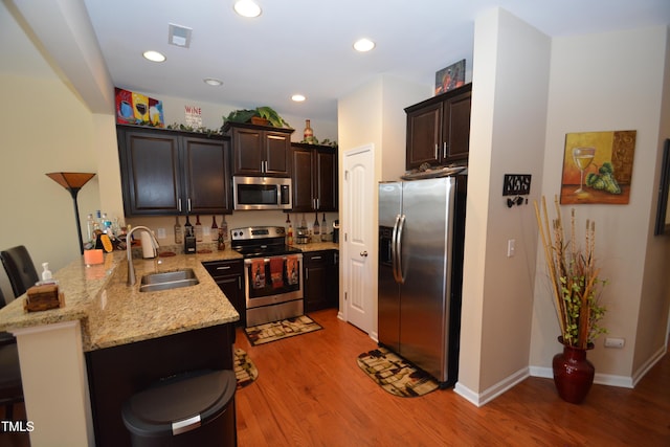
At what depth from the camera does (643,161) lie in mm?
2072

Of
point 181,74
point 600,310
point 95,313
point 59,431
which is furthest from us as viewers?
point 181,74

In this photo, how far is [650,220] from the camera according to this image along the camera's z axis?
2.10m

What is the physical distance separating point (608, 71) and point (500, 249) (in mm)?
1534

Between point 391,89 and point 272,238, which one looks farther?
point 272,238

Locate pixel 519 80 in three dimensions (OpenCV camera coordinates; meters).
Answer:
(1.29, -1.00, 1.98)

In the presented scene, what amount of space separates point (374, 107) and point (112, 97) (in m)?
2.57

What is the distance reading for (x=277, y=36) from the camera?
2092 mm

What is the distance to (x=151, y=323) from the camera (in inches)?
54.0

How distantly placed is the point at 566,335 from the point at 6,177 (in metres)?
5.17

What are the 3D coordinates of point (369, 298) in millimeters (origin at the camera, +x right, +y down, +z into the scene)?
(371, 821, 3096)

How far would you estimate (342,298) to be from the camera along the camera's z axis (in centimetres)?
352

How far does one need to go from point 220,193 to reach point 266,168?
2.07ft

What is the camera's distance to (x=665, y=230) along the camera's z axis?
2209mm

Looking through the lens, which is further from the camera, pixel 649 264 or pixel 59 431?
pixel 649 264

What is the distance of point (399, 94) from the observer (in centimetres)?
287

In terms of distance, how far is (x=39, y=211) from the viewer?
2961 mm

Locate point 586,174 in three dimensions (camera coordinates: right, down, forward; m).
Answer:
(1.94, -0.38, 2.19)

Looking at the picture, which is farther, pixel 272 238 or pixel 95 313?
pixel 272 238

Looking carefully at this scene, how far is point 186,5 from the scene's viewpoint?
1.77m

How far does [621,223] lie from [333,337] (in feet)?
8.79

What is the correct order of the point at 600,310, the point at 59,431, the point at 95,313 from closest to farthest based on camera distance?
the point at 59,431 < the point at 95,313 < the point at 600,310

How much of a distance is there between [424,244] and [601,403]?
65.6 inches
